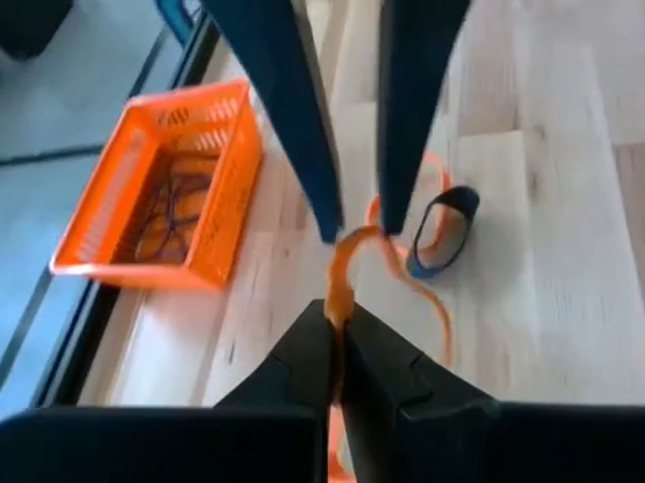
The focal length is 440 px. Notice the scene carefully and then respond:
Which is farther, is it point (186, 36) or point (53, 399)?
point (186, 36)

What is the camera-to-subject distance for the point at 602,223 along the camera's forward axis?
0.764ft

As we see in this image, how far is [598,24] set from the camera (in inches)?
11.78

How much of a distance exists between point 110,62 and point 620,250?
110.51 inches

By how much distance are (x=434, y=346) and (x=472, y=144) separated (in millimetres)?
135

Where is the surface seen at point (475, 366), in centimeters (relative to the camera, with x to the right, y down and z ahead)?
(7.4, 6.1, 21.6)

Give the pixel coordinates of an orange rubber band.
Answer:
[343, 270]

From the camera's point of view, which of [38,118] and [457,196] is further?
[38,118]

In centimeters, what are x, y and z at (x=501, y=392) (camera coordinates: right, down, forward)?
(8.4, 7.1, 20.8)

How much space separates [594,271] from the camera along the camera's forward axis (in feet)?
0.727

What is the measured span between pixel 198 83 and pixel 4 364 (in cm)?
160.9

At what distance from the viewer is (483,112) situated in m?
0.293

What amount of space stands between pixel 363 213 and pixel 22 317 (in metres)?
1.787

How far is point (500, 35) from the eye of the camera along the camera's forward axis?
323mm

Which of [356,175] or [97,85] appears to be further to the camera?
[97,85]

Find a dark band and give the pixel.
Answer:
(444,228)

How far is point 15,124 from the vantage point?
243.8 centimetres

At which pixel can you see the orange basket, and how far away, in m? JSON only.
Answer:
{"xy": [165, 189], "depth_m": 0.348}

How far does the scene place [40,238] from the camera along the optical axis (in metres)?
1.801

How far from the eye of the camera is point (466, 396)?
61mm
